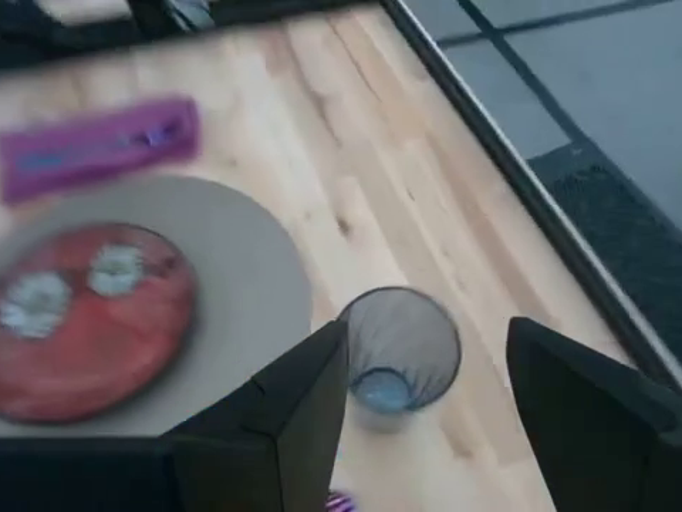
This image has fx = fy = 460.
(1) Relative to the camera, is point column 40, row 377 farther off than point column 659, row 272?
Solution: Nope
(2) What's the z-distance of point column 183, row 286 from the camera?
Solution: 48.5 cm
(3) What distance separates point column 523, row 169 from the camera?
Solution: 57.2 cm
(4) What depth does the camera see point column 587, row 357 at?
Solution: 7.8 cm
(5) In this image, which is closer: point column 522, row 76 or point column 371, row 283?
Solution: Point column 371, row 283
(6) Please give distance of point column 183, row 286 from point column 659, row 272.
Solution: 82.2 cm
